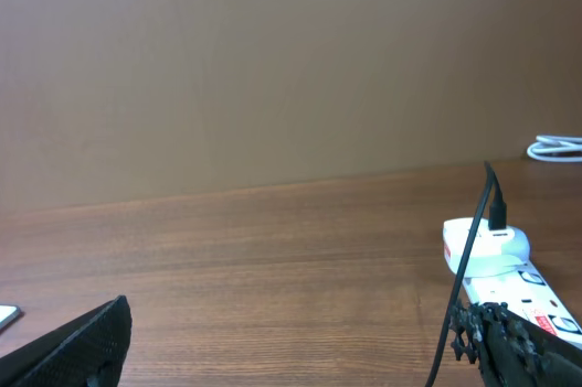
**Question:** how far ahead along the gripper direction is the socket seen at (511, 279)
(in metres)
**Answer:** 0.179 metres.

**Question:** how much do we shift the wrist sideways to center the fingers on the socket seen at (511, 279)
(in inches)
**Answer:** My estimate is 7.1 inches right.

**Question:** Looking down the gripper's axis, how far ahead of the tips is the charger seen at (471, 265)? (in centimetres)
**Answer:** 19.3 centimetres.

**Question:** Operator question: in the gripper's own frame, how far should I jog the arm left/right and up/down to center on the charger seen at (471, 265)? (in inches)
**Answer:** The gripper should go 5.9 inches right and 5.0 inches down.

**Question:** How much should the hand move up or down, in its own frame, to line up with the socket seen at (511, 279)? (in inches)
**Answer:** For the arm to point straight at the socket seen at (511, 279), its up/down shift in the gripper's frame is 5.2 inches down.

